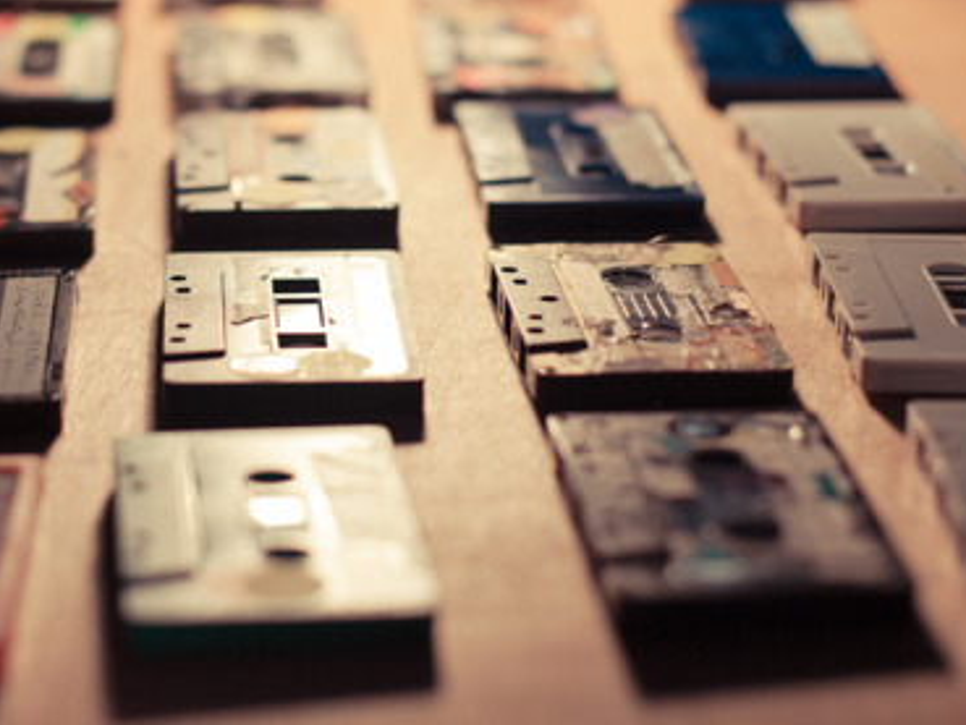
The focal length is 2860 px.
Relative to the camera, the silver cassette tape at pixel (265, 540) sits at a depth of 61.1 cm.
